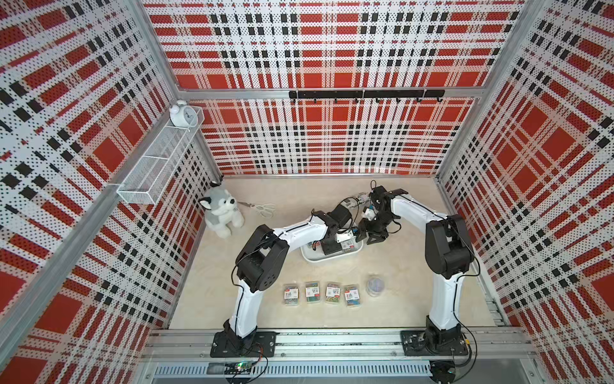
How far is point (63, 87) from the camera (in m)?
0.523
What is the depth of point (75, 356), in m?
0.540
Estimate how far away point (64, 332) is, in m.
0.522
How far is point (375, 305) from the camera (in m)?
0.833
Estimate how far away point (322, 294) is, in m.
0.848
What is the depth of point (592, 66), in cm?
57.7
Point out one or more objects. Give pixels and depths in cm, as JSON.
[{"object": "round clear paper clip box", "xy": [375, 284], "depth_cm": 84.6}, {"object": "white alarm clock", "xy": [181, 115], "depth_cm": 81.0}, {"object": "grey white husky plush", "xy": [223, 215], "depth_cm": 93.6}, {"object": "aluminium base rail", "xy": [345, 343], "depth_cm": 76.1}, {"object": "white wire mesh shelf", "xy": [145, 182], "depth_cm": 69.8}]
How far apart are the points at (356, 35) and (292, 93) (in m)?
0.293
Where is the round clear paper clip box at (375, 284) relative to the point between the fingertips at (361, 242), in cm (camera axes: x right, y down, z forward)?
3.5, 13.5, -9.2
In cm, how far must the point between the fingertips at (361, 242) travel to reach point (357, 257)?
6.5
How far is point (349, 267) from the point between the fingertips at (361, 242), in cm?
10.9
